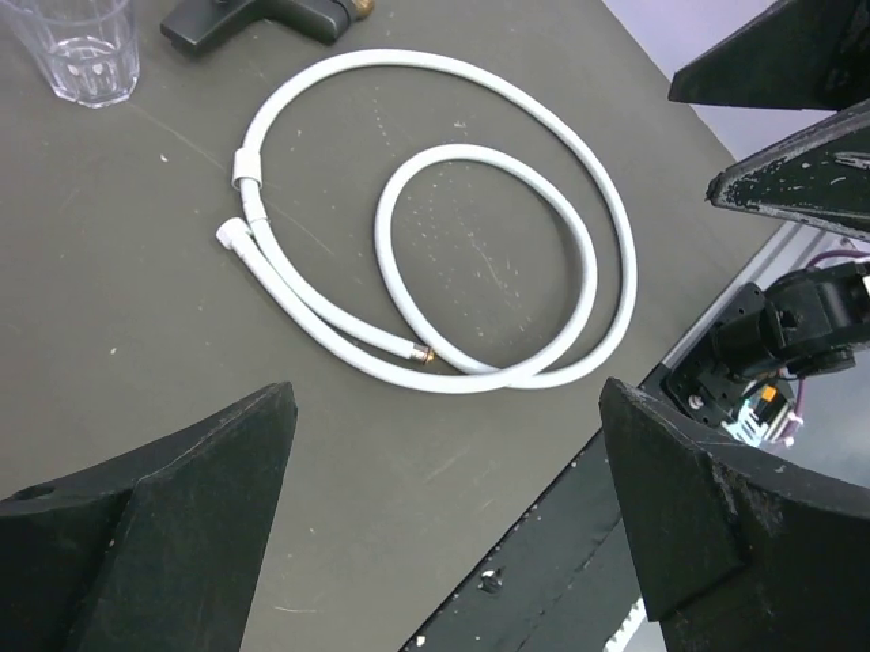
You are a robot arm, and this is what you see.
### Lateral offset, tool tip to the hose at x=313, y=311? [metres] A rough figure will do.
About 0.10 metres to the left.

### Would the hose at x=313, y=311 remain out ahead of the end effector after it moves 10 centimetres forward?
yes

